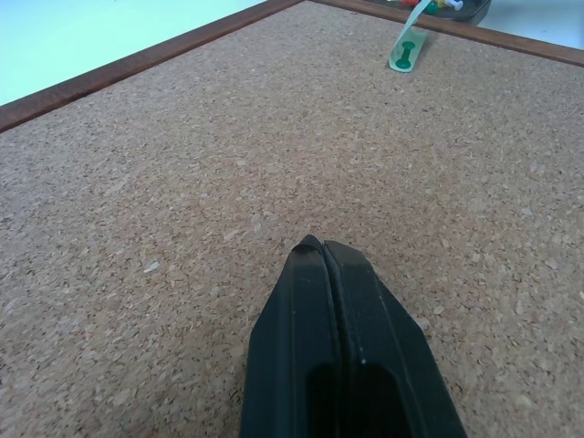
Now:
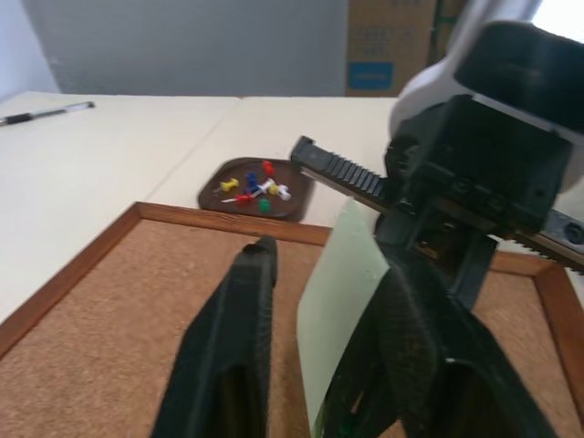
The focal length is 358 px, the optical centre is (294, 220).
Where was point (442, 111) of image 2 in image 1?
out of view
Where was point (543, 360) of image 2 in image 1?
out of view
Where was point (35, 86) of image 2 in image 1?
out of view
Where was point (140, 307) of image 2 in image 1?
[300, 48]
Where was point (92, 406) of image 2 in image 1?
[257, 89]
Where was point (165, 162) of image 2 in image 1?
out of view
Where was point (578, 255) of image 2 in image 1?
out of view
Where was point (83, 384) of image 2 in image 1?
[250, 77]
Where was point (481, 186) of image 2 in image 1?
out of view
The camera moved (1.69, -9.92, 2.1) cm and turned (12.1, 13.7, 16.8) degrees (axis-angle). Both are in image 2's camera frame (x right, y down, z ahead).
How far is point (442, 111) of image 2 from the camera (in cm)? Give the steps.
Same point in image 1: out of view, so can't triangulate
Estimated depth ~ 10.9 cm
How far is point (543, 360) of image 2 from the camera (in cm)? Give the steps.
Same point in image 1: out of view, so can't triangulate
Estimated depth ~ 16.4 cm
